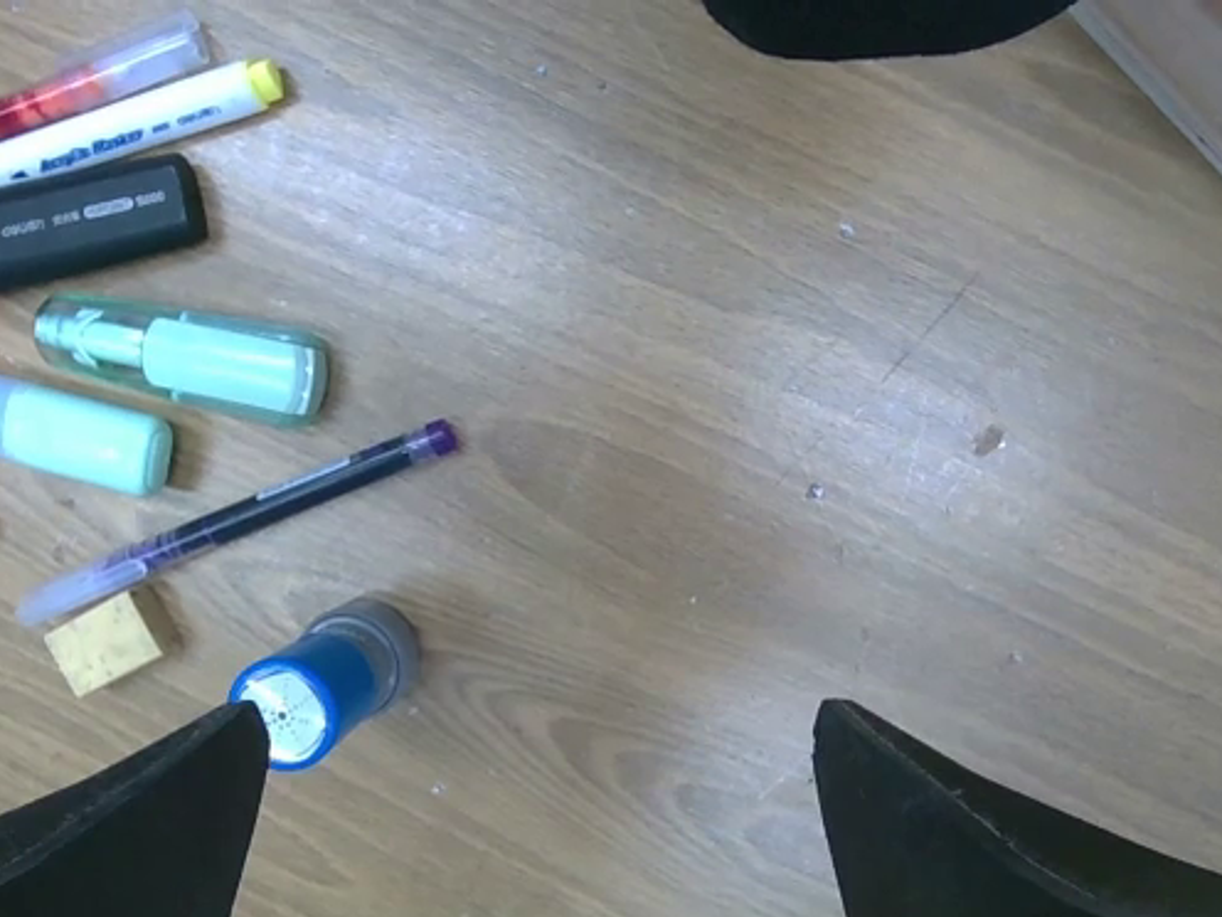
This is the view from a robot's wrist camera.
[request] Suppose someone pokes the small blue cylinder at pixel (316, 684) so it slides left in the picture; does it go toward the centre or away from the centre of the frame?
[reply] away from the centre
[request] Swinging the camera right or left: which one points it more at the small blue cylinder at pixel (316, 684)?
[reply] left
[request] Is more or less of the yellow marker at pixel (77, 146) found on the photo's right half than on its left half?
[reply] less
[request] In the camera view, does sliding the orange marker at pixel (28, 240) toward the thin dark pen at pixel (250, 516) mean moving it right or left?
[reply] right
